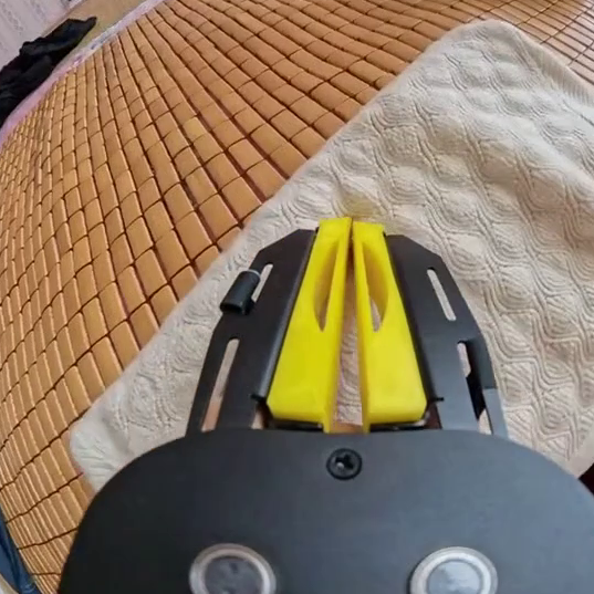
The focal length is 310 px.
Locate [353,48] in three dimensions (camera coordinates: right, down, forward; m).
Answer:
(0.058, -0.296, 0.289)

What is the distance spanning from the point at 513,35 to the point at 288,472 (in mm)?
326

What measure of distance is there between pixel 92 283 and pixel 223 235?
0.167 metres

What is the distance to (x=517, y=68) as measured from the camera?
164mm

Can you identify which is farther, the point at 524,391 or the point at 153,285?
the point at 153,285

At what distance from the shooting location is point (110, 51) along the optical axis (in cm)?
49.9

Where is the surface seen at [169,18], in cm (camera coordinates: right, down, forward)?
(-31.0, -55.5, 46.0)

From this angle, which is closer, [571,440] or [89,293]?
[571,440]

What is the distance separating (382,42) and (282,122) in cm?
16.9

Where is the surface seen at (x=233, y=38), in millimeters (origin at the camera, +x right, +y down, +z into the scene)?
(-117, -380, 363)

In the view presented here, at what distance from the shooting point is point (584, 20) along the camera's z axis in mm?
188

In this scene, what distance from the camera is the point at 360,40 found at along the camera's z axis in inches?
11.55

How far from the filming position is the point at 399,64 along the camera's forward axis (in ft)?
0.841

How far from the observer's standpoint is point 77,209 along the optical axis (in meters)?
0.349

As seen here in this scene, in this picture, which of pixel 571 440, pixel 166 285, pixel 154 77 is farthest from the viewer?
pixel 154 77

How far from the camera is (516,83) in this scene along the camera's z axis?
0.543ft

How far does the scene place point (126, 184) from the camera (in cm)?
33.4

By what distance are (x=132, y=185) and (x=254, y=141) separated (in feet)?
0.527

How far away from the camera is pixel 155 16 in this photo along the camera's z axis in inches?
19.39

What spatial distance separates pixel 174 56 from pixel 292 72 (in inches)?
9.93

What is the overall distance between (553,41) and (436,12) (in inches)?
6.60

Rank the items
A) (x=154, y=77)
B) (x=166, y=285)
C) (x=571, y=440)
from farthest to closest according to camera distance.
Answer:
(x=154, y=77)
(x=166, y=285)
(x=571, y=440)

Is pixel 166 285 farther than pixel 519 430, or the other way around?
pixel 166 285
